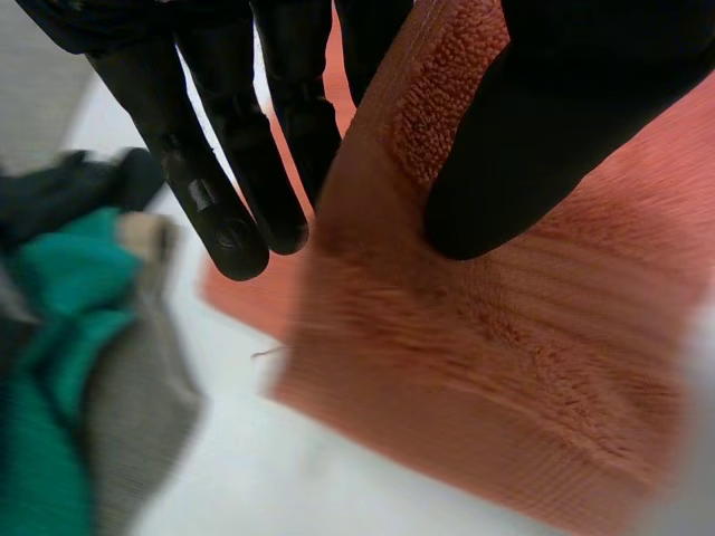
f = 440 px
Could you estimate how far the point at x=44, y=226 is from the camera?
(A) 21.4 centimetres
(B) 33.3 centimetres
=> (B) 33.3 centimetres
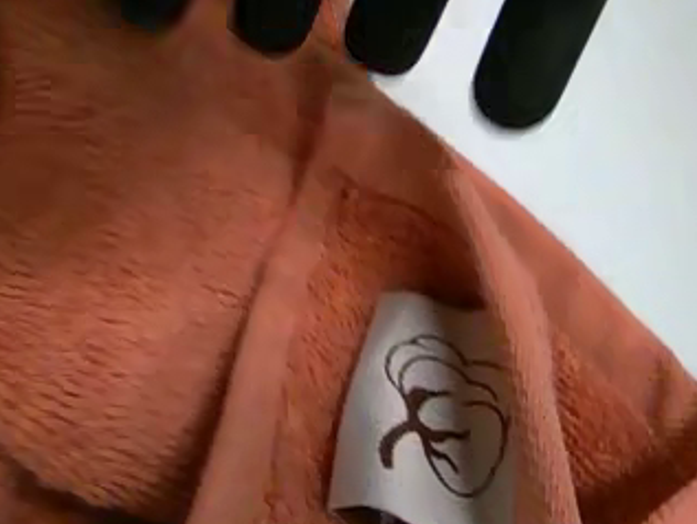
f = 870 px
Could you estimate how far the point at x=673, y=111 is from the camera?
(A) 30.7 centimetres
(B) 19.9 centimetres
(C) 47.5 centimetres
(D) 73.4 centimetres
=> (C) 47.5 centimetres
